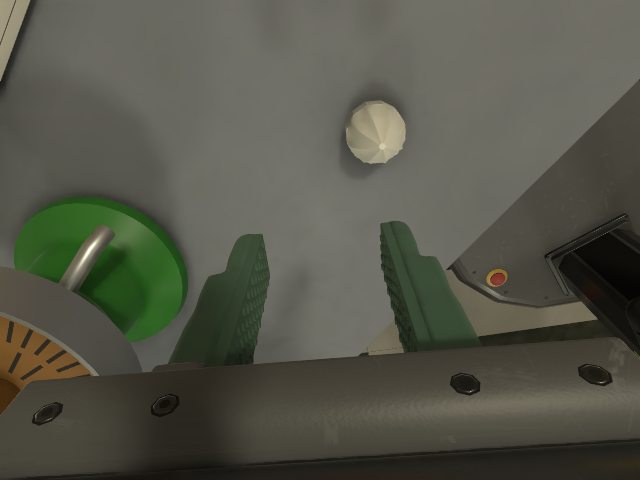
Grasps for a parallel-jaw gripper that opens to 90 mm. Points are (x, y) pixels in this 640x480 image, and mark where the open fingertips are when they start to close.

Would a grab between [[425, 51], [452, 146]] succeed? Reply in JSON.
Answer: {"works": false, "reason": "misses"}

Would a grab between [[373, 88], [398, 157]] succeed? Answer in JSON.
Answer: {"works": true}

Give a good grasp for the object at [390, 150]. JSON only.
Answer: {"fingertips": [[343, 84], [399, 175]]}

